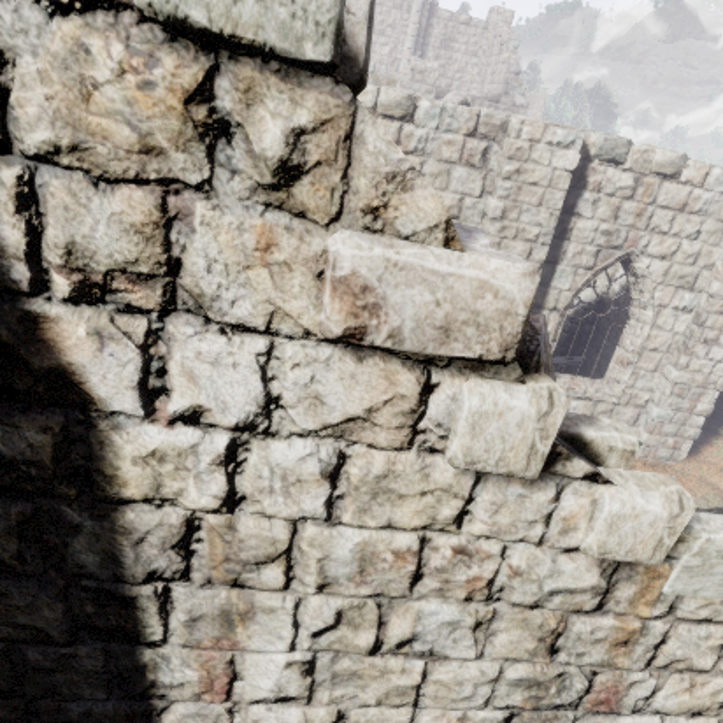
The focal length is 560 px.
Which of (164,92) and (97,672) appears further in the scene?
(97,672)

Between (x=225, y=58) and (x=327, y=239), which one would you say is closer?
(x=225, y=58)

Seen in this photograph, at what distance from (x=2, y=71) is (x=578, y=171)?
1057 cm

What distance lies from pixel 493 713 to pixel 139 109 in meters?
3.33

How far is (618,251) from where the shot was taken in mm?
11203

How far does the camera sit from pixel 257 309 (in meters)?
2.02

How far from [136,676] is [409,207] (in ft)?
8.33

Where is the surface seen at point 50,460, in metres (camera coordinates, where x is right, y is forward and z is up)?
(-1.17, 2.21, -0.39)

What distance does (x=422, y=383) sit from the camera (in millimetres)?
2153

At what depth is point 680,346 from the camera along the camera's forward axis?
39.1ft

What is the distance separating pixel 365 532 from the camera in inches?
95.5

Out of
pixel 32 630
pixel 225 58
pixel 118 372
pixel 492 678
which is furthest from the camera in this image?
pixel 492 678

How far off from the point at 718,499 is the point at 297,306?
41.8 ft

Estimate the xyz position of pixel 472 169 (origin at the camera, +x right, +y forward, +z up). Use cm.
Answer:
(208, 1060, 345)

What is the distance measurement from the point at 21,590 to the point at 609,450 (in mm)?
2879

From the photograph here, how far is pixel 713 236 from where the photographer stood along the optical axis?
1110 cm

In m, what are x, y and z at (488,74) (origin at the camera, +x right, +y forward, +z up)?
(7.56, 34.26, 16.47)

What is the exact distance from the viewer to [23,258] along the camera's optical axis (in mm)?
1921

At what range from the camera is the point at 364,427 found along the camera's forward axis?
2.22 metres

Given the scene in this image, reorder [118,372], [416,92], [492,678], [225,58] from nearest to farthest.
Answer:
[225,58] < [118,372] < [492,678] < [416,92]

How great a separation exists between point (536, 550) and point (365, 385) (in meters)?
1.20

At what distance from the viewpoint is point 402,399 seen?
85.7 inches

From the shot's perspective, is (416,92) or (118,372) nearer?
(118,372)
